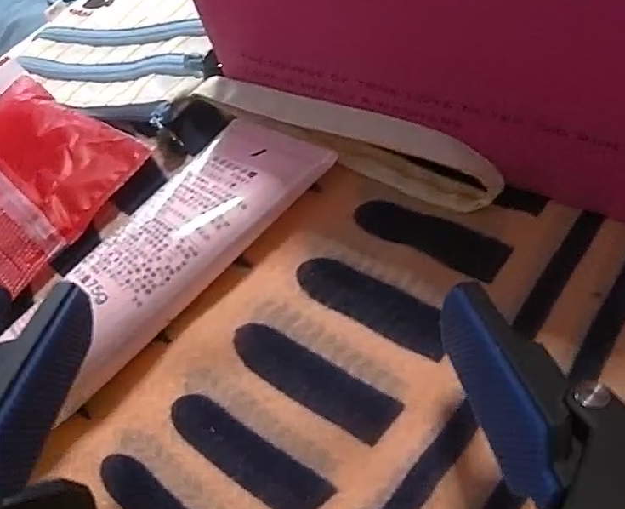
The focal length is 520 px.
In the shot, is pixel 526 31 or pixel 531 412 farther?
pixel 526 31

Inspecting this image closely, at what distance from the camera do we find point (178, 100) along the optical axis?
0.216 metres

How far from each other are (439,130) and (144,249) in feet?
0.333

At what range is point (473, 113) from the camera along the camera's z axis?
0.151 meters

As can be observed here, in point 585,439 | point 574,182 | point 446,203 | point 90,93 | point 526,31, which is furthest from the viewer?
point 90,93

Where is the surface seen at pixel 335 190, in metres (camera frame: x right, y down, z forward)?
(0.008, -0.023, 0.184)

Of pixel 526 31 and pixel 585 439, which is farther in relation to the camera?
pixel 526 31

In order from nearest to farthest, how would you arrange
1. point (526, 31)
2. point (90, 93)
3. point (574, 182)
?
point (526, 31), point (574, 182), point (90, 93)

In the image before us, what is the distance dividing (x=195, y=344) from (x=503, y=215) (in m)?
0.106

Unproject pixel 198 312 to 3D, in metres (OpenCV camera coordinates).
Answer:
(-0.036, 0.019, 0.166)

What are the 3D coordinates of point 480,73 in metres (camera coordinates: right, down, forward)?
(0.049, -0.049, 0.137)

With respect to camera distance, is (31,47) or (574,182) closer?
(574,182)

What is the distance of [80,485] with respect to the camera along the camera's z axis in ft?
0.343

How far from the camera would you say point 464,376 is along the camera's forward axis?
107 mm

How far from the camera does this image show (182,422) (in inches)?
5.75

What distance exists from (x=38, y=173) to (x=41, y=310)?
5.50 inches

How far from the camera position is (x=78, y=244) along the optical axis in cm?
19.7

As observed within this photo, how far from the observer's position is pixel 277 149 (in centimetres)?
18.5

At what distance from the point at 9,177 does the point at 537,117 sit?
219mm

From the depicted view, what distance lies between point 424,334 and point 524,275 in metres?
0.035

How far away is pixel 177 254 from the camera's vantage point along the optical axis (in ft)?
0.512

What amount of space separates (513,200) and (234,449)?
11.5 centimetres

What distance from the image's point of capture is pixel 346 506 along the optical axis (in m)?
0.125
